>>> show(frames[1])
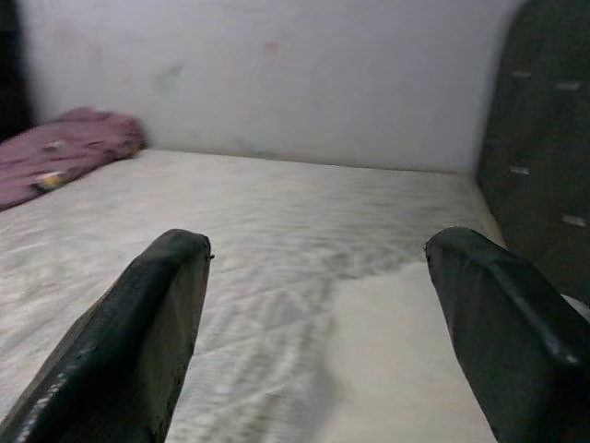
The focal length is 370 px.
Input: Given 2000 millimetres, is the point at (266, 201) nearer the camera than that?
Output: Yes
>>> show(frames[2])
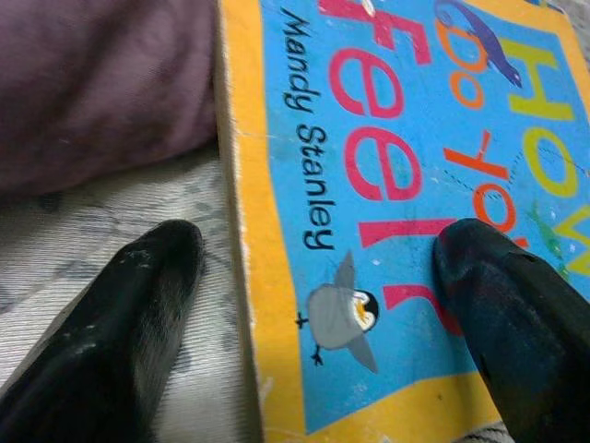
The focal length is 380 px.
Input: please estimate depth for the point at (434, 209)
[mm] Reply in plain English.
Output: I'd estimate 111 millimetres.
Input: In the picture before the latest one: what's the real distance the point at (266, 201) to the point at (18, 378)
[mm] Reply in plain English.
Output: My estimate is 645 millimetres.
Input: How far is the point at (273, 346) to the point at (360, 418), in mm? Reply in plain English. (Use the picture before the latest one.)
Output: Approximately 265 millimetres.
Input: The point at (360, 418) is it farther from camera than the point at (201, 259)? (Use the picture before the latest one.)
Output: Yes
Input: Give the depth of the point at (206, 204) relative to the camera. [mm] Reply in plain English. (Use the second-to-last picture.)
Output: I'd say 1010 millimetres.
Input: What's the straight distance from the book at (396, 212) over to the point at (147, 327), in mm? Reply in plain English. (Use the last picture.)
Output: Approximately 70 millimetres.
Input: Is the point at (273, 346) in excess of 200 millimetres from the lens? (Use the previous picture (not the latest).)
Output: Yes
